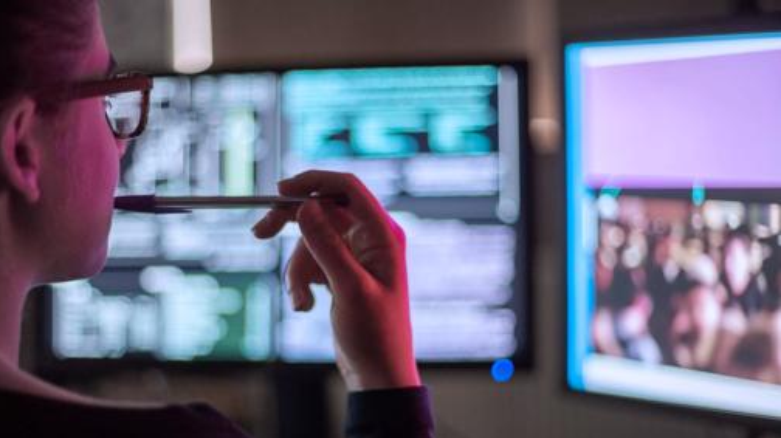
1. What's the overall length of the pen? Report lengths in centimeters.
16
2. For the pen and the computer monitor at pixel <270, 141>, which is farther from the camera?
computer monitor
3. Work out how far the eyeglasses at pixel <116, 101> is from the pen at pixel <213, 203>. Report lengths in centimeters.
10
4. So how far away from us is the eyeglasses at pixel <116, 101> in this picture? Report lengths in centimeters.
113
